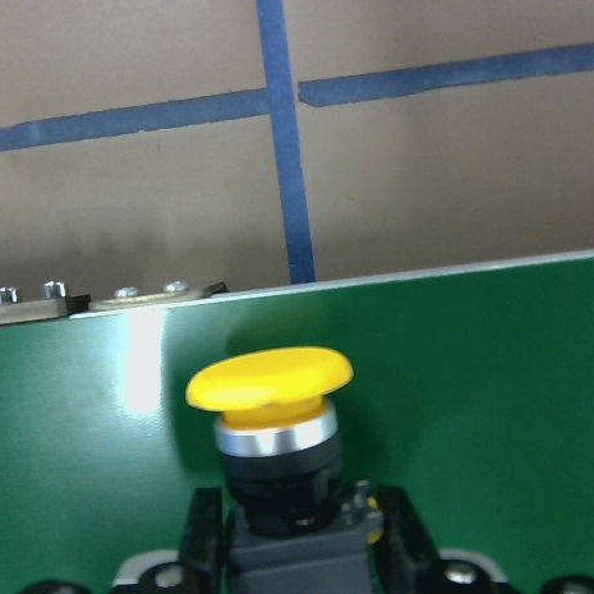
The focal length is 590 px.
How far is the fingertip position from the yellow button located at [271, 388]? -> About 1.8 in from the yellow button located at [271, 388].
